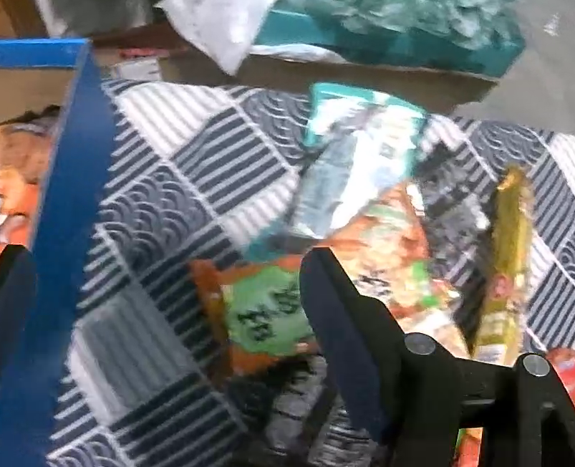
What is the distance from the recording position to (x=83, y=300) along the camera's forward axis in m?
0.29

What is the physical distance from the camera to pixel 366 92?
1.104ft

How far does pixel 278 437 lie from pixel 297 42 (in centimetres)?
38.1

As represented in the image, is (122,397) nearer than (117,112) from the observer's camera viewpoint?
Yes

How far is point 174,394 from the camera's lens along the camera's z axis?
10.38 inches

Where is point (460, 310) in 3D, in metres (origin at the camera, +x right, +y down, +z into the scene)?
(0.142, 0.066, 0.336)

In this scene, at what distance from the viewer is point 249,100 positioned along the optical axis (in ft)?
1.14

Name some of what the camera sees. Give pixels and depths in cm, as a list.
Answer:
- teal packet [356,150]: 31.5 cm
- black packet [299,423]: 23.6 cm

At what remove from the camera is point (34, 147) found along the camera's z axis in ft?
0.80

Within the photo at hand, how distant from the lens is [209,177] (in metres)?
0.32

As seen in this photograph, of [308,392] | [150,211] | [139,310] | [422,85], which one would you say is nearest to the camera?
[308,392]

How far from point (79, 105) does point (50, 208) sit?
0.07 meters

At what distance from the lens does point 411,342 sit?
8.7cm

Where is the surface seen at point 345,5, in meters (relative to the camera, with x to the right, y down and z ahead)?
(0.066, -0.214, 0.389)

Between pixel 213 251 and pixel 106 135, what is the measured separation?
0.391 feet

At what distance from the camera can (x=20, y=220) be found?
23.2cm

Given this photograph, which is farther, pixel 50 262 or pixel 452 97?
pixel 452 97
